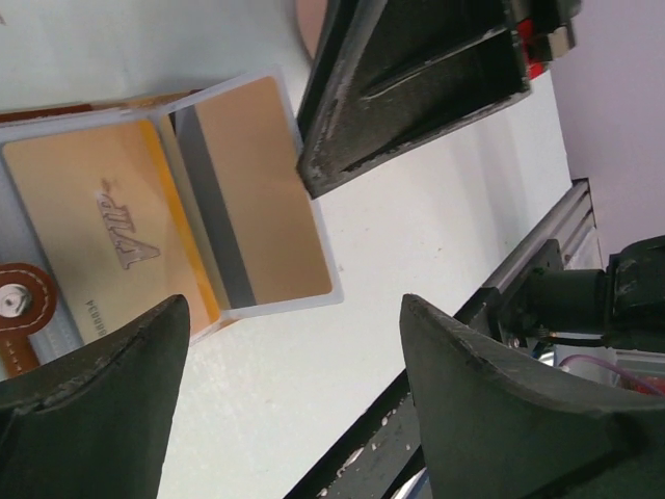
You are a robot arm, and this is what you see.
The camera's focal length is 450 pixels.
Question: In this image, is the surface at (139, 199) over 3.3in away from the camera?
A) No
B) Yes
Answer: B

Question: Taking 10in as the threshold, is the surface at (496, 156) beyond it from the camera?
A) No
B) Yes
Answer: B

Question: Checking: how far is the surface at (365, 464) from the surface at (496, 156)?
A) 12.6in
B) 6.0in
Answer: A

